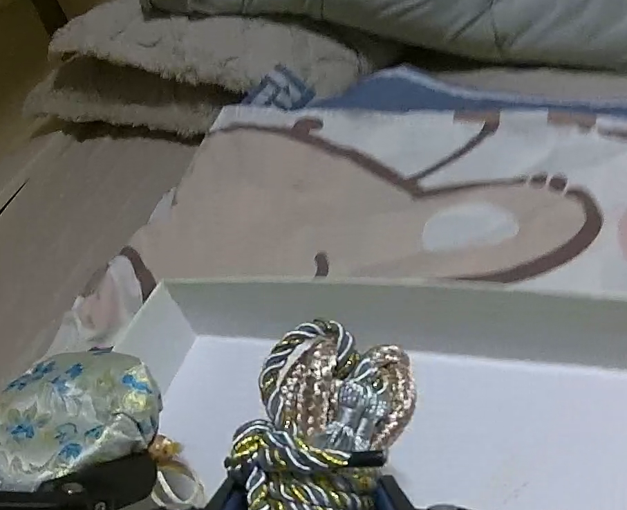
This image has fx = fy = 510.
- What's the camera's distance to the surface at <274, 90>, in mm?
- 522 millimeters
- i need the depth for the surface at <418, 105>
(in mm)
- 436 millimeters
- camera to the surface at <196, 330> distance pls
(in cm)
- 33.0 centimeters
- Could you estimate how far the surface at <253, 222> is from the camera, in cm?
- 40.1 centimeters
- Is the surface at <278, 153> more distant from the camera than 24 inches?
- no
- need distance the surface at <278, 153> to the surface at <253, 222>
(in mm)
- 73 millimeters
